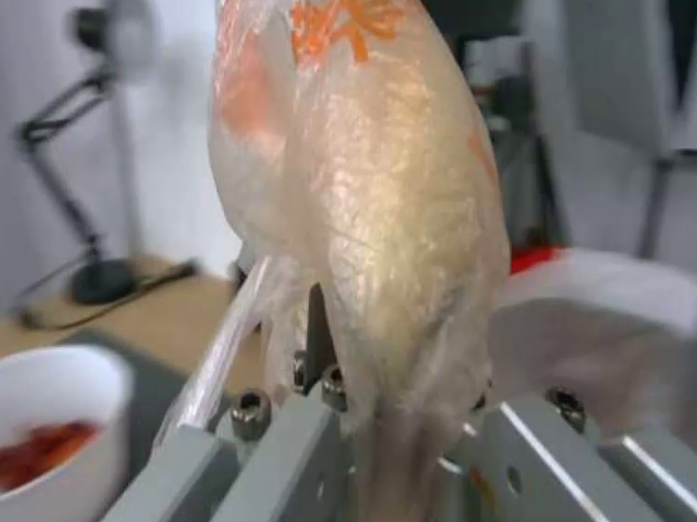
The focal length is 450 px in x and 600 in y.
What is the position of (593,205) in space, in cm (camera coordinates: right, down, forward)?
(145.0, -24.6, 271.9)

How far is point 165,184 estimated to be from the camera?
1.058 meters

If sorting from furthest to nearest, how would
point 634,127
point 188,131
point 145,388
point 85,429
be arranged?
point 634,127 → point 188,131 → point 145,388 → point 85,429

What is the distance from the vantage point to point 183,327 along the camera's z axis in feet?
2.796

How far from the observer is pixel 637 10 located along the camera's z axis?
50.95 inches

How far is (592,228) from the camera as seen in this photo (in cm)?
275.2

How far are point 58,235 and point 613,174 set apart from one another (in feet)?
8.964

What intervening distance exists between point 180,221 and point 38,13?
0.498 meters

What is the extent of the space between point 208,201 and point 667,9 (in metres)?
1.355

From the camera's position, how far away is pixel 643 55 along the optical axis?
135.2 cm

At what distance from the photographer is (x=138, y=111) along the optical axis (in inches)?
40.90

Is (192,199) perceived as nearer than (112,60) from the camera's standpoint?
No

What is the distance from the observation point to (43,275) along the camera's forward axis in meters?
1.288

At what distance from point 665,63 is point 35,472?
1.624 meters

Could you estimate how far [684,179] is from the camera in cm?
246.5

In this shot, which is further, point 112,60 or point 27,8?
point 27,8

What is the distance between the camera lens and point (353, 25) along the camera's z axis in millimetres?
115

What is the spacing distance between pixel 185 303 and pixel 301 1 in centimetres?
87.8

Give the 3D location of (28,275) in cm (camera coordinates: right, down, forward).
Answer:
(-90.4, 3.1, 123.8)

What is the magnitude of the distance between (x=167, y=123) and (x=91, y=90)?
17.1cm

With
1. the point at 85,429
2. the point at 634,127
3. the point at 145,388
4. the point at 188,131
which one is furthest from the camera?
the point at 634,127

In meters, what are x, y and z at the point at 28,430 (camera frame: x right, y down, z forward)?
(-0.418, 0.166, 0.569)
